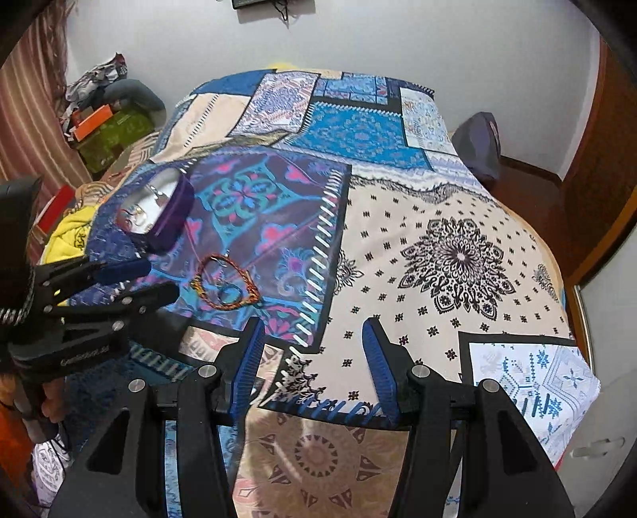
Operator: What's the range from the camera to the patchwork bedspread located at 438,247? Give it in metres.
Robot: About 0.175m
Operator: Which of these two is further from the camera: the spot located at 478,144, the surface at 457,295?
Robot: The spot located at 478,144
Operator: I want to know how far the surface at 376,435 is from the camera. Give it in metres.
Robot: About 0.102m
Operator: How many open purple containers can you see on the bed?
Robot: There is one open purple container on the bed.
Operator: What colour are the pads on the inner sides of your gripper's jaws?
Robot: Blue
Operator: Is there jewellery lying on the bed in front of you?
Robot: Yes, there is jewellery lying on the bed.
